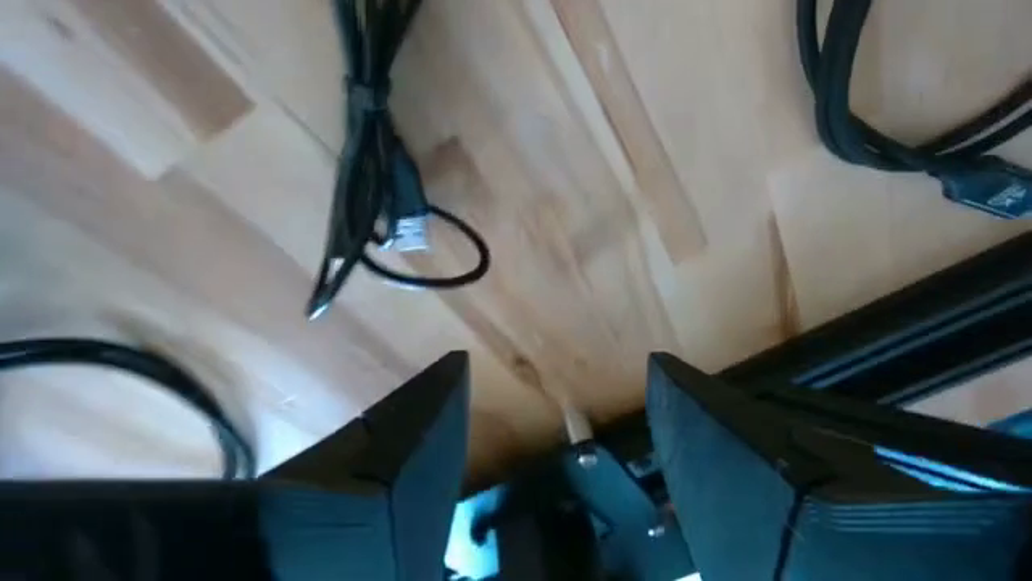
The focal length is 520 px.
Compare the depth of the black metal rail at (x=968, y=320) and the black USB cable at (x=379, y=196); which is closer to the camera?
the black USB cable
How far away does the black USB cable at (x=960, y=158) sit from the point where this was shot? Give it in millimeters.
roughly 195 mm
